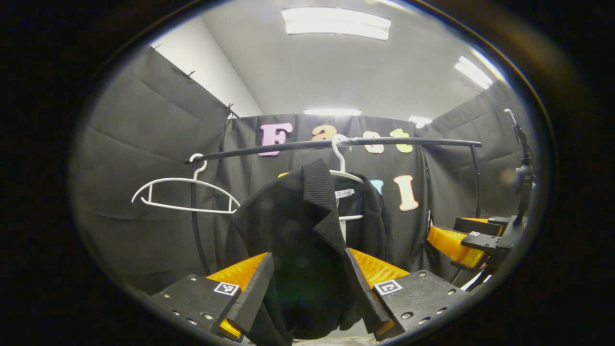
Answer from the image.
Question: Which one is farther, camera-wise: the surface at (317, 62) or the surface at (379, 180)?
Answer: The surface at (317, 62).

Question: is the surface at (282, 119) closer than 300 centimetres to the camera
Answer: Yes.

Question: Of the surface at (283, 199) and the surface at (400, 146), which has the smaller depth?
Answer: The surface at (283, 199).

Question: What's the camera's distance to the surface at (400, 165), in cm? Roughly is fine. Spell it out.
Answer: One hundred sixteen centimetres.

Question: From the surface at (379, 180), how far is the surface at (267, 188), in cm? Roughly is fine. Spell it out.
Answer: One hundred twelve centimetres.

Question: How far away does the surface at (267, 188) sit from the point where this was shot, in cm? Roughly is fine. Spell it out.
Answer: Twenty-two centimetres.

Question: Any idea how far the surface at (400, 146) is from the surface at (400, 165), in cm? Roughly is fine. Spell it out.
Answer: Twenty-one centimetres.

